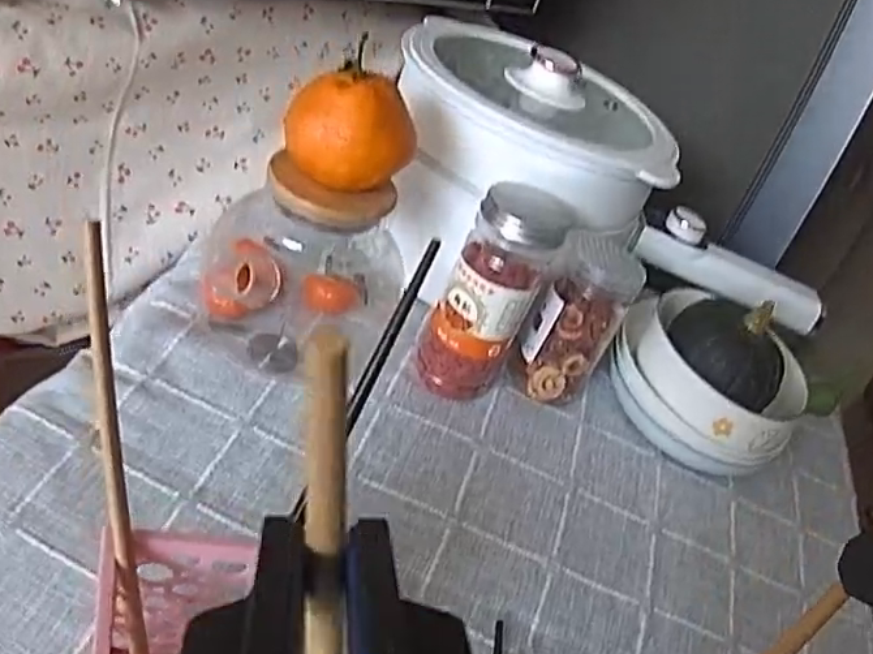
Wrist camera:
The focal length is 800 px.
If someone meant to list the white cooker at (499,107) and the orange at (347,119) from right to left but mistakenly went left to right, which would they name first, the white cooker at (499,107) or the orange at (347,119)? the orange
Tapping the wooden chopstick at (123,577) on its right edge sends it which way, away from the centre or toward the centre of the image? away from the centre
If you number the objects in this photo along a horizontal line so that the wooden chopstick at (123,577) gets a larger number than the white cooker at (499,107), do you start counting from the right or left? right
